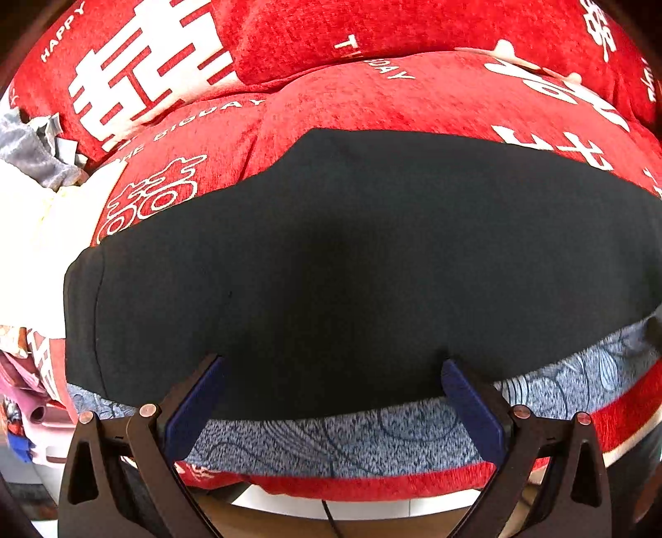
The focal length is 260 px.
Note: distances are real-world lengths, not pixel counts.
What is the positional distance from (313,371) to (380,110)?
8.78 inches

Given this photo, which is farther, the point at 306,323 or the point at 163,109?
the point at 163,109

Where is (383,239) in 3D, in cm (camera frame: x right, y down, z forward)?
(2.5, -2.1, 12.7)

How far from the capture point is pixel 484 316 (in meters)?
0.105

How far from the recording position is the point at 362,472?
95 mm

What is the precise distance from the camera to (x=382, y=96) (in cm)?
20.8

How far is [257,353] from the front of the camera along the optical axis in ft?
0.406

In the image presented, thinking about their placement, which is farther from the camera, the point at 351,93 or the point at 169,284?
the point at 351,93

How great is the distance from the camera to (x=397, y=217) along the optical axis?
5.02 inches

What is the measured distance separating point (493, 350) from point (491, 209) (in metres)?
0.075

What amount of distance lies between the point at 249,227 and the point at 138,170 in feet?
0.907

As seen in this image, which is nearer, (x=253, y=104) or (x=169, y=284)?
(x=169, y=284)

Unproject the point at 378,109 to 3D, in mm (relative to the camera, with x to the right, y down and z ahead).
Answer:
(42, -161, 197)

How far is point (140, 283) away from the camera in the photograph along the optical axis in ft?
0.494

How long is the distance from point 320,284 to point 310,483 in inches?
4.11

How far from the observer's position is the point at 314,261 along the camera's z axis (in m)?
0.133

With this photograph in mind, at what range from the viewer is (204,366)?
0.091 metres
